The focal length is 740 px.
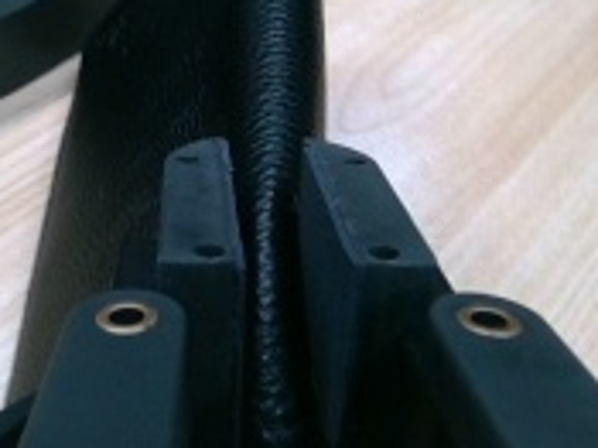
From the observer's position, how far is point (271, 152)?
127 millimetres

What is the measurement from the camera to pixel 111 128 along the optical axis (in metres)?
0.187

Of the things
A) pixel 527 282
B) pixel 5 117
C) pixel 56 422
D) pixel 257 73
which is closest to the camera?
pixel 56 422

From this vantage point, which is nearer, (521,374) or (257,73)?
(521,374)

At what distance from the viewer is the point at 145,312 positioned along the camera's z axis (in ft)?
0.238

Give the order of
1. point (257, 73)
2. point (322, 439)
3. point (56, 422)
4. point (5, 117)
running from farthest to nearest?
point (5, 117)
point (257, 73)
point (322, 439)
point (56, 422)

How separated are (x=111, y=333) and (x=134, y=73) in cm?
13.6

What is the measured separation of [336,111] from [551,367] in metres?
0.174

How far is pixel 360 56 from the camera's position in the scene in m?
0.254

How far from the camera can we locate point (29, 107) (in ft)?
0.759

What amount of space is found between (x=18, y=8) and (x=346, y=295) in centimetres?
18.0

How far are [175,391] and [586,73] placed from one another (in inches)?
8.83

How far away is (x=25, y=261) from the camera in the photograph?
7.68 inches

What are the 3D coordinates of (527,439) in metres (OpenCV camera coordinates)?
(0.017, 0.016, 0.061)

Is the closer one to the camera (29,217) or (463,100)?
(29,217)

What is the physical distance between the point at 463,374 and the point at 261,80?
91mm

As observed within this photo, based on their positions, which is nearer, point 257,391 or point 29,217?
point 257,391

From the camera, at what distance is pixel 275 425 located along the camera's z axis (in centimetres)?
8.8

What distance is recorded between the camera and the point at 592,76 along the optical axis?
250 millimetres

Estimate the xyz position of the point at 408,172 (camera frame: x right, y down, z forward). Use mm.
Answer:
(31, -15, 221)

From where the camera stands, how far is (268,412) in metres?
0.089

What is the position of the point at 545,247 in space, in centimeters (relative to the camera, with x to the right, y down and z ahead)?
(6.3, 0.6, 20.7)

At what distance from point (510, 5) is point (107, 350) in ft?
0.803
